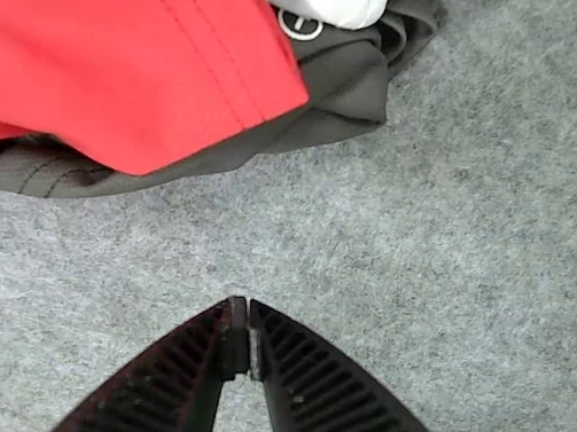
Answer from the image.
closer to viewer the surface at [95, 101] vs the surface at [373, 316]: The surface at [95, 101]
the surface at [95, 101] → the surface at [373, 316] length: 150 mm
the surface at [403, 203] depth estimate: 207 mm
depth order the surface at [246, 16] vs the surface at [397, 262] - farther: The surface at [397, 262]
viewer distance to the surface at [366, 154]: 199 mm
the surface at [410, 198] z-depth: 207 mm
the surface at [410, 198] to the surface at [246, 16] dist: 116 mm
